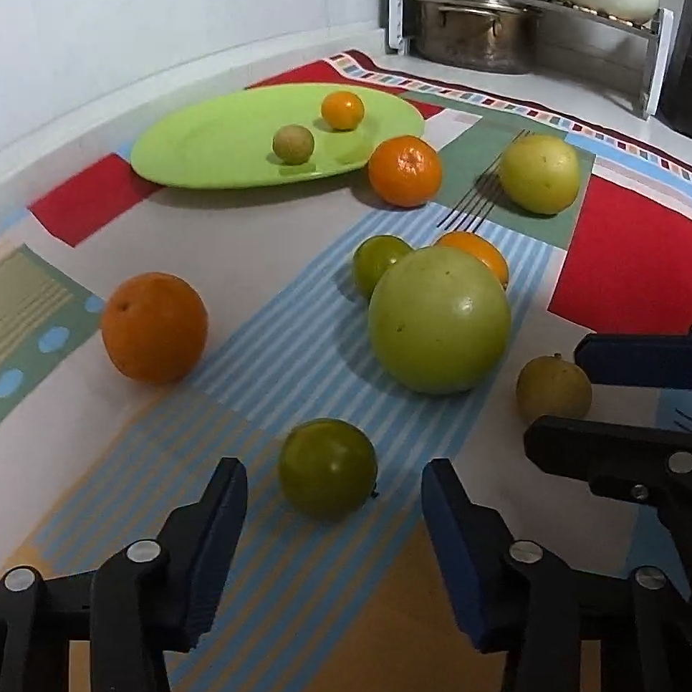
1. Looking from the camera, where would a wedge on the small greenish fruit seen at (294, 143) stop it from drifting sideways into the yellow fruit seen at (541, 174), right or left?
Right.
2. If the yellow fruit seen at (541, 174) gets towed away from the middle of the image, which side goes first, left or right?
Right.
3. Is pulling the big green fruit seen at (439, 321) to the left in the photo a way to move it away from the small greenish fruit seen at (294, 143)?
No.
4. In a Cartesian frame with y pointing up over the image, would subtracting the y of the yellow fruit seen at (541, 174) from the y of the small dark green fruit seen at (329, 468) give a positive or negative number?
Negative.
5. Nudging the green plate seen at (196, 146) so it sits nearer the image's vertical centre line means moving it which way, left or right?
Right.
